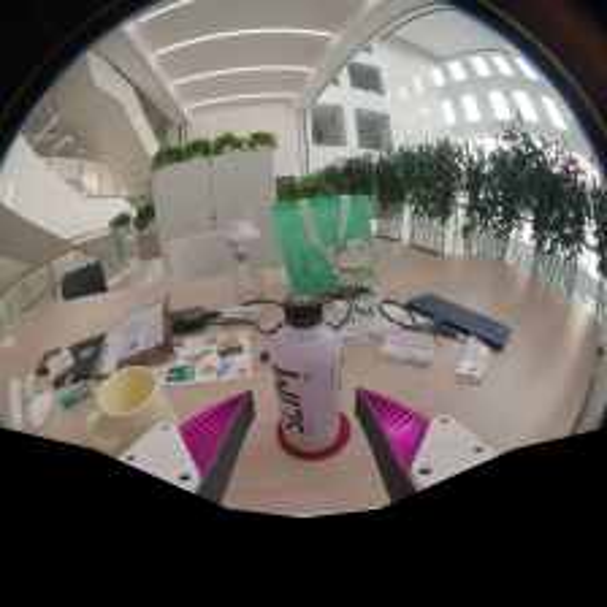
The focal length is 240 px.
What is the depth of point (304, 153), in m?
5.181
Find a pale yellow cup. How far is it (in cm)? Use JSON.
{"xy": [126, 402], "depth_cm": 22.1}
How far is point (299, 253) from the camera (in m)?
0.606
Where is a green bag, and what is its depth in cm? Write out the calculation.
Location: (326, 239)
Endpoints: (281, 251), (373, 240)
Apparent size = √((373 - 281)² + (251 - 240)²) = 93 px
Physical size ≈ 24.1 cm
Distance from the camera = focal length · physical size / apparent size = 240 · 24.1 / 93 = 62.2 cm
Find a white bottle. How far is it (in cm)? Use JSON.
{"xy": [307, 388], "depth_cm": 18.2}
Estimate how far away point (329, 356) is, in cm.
17.9
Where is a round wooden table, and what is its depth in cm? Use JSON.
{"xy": [462, 407], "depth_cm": 24.7}
